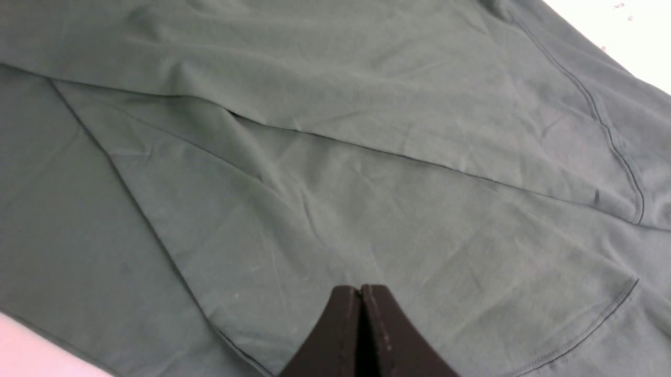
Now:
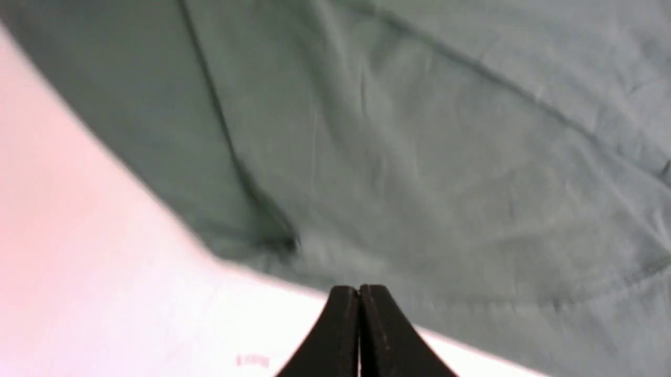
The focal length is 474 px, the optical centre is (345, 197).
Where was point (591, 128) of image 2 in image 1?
[519, 181]
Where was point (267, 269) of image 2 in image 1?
out of view
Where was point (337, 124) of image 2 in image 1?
[289, 251]
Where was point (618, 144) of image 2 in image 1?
[549, 188]
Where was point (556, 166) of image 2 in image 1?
[502, 226]
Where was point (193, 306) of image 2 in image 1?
out of view
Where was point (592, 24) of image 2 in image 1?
[488, 89]
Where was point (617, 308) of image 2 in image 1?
[604, 346]
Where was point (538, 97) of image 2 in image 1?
[463, 168]
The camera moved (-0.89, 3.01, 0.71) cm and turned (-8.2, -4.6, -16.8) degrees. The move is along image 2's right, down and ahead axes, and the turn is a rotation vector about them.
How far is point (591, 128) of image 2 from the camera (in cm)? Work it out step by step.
Match in image 1: (519, 181)
Lens distortion: small
Corrected for the turn = (519, 181) rotated by (8.2, 4.6, 16.8) degrees = (572, 171)
Disparity in y = 171 − 128 = 43 px
Pixels from centre = 171 − 197 = -26 px
Depth = (focal length × move down − pixels from centre × move ahead) / disparity = (474 × 3.01 − (-26) × 0.71) / 43 = (1426.74 − (-18.46)) / 43 = 1445.2 / 43 = 33.6 cm
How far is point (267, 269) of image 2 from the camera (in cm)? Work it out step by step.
Match in image 1: out of view, so can't triangulate
Estimated depth ≈ 27.3 cm
